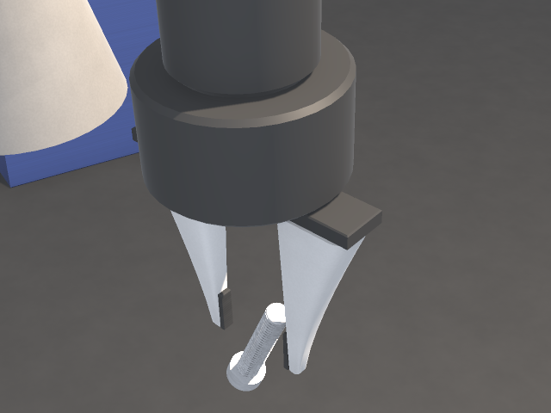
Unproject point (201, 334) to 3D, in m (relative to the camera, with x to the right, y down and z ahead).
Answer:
(-0.119, 0.204, 1.478)

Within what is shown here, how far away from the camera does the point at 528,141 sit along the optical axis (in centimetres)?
201.7

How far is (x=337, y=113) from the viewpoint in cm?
28.4

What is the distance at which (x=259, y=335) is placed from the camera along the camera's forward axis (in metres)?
0.36

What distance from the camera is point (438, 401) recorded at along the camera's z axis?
53.36 inches

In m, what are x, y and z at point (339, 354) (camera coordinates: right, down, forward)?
(0.100, 0.230, 1.440)

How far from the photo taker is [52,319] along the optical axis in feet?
4.94

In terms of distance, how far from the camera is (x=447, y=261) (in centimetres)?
164.4

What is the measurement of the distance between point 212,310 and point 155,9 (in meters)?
1.52

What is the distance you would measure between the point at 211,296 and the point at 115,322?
1164 mm

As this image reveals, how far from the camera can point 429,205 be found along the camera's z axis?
1.80m

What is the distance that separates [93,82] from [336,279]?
12.7 cm

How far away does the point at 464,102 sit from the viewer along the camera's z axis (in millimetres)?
2173

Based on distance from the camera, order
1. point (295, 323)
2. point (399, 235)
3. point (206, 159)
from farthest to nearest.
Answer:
point (399, 235), point (295, 323), point (206, 159)

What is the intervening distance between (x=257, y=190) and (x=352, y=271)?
53.13 inches

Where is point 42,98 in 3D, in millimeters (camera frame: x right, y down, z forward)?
(-88, -41, 350)

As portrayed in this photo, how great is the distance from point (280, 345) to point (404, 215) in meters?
0.44

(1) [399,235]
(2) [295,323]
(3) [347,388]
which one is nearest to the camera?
(2) [295,323]

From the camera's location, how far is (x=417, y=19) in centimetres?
261.2

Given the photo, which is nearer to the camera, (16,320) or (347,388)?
(347,388)

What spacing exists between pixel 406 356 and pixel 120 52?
2.748 ft

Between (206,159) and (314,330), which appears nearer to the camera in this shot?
(206,159)
